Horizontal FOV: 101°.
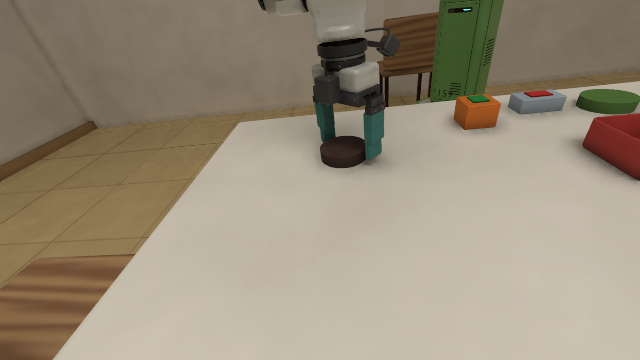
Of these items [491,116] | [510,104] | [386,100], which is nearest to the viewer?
[491,116]

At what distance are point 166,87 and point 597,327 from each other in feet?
12.002

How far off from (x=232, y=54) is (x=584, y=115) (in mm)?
2981

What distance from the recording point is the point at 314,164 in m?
0.458

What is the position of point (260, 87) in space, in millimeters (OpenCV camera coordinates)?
(-665, -1033, 3003)

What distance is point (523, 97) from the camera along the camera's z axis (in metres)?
0.510

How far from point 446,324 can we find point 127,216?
6.614ft

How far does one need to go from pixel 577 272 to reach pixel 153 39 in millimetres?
3562

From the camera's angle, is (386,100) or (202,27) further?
(202,27)

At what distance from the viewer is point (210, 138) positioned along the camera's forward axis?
264.0 cm

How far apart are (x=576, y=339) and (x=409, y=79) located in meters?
3.017

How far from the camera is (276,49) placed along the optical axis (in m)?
2.773

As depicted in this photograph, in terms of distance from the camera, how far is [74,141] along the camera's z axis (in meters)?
3.092

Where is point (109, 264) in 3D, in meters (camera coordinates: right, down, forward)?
(-0.561, 0.225, 0.716)

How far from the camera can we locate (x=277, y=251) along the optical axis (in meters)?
0.306

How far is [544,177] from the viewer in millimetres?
354

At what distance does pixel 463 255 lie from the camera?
0.271m

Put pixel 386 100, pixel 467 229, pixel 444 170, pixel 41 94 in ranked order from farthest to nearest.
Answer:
pixel 41 94
pixel 386 100
pixel 444 170
pixel 467 229

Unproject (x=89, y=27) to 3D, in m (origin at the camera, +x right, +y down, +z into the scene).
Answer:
(-2.365, -1.565, 2.758)

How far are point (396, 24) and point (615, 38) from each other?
94.59 inches

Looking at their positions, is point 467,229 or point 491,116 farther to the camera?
point 491,116

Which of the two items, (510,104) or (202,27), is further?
(202,27)

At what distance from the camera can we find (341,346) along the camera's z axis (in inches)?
8.46
